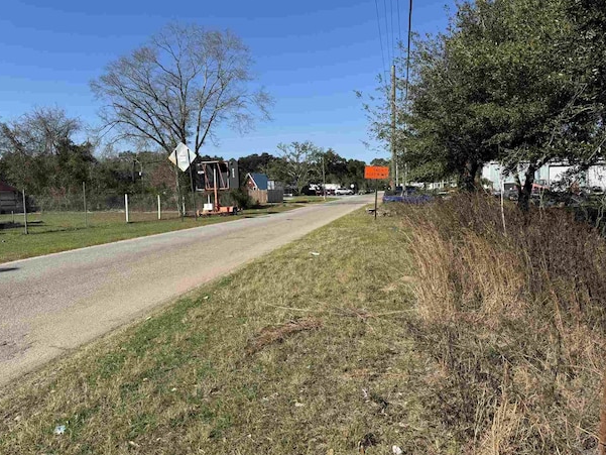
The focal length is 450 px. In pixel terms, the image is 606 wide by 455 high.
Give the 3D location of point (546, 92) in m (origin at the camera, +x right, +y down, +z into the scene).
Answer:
(3.92, -2.18, 7.22)

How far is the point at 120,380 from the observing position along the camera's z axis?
3.65 m

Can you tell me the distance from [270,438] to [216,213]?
28.8 meters

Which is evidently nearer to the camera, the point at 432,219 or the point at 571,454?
the point at 571,454

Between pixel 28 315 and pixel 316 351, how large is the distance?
164 inches

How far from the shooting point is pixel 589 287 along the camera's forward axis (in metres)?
3.91

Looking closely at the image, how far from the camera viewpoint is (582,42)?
6.12m

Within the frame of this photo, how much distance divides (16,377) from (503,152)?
9.34 metres

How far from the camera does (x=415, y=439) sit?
2579mm

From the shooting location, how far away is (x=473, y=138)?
37.8ft

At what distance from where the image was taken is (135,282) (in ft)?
25.9

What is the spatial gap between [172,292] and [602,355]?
5.77 metres

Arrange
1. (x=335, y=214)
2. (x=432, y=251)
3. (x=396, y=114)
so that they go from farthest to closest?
(x=335, y=214) > (x=396, y=114) > (x=432, y=251)

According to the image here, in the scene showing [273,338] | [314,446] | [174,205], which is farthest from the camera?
[174,205]

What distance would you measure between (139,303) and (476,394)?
5.08 meters

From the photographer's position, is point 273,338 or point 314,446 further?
point 273,338

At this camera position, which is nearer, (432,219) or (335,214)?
(432,219)

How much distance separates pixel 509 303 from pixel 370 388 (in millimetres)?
1841

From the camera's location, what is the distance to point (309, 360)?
3800 millimetres

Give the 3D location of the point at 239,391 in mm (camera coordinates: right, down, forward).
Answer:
(-465, 1206, 3311)

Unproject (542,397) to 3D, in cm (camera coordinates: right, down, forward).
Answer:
(139, 99, 259)

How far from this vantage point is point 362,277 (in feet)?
22.2

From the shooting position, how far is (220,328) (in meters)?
4.93
